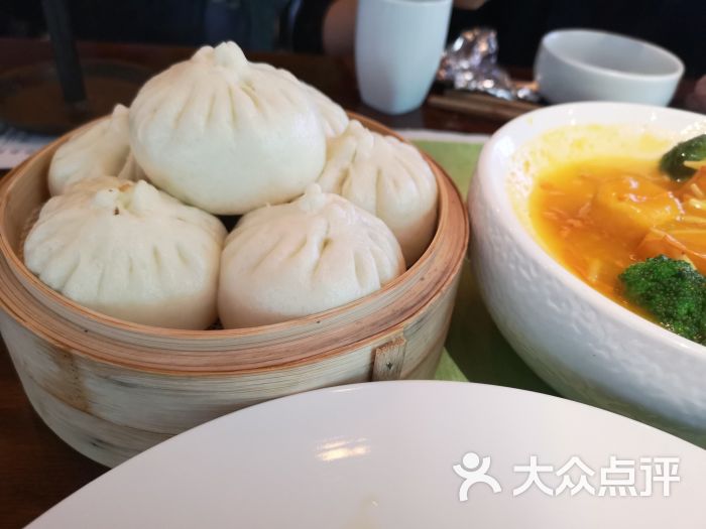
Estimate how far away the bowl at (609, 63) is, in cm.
48.7
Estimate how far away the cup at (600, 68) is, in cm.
48.7
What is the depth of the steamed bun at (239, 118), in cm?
22.0
